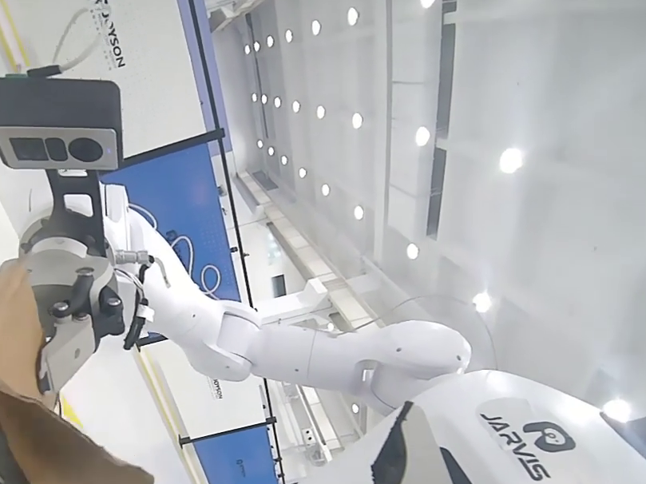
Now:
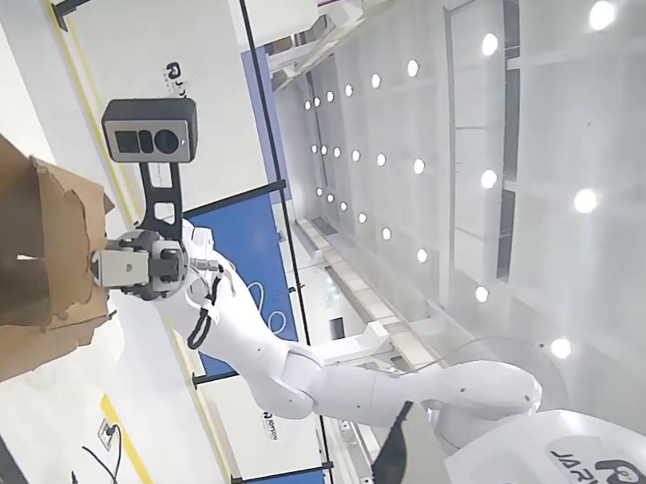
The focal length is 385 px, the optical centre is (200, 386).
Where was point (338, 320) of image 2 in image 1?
[280, 277]
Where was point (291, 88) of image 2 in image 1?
[229, 30]
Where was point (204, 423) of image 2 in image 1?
[149, 385]
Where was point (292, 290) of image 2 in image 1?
[234, 250]
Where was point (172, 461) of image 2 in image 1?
[117, 426]
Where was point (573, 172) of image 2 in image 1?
[500, 131]
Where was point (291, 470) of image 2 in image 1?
[237, 427]
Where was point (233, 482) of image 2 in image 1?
[181, 441]
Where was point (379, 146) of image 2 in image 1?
[319, 98]
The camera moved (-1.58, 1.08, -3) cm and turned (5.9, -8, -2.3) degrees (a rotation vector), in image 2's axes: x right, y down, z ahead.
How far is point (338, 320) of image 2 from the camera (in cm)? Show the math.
Same point in image 1: (280, 277)
Lens distortion: small
With the camera's turn undone = (280, 277) rotated by (-5.9, 8, 2.3) degrees = (339, 320)
Disparity in x = 339 − 338 = 1 px, too small to triangulate
Depth by eye ≈ 665.5 cm
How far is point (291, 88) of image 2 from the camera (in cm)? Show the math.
Same point in image 1: (229, 30)
Lens distortion: too large to triangulate
Depth by eye ≈ 614.6 cm
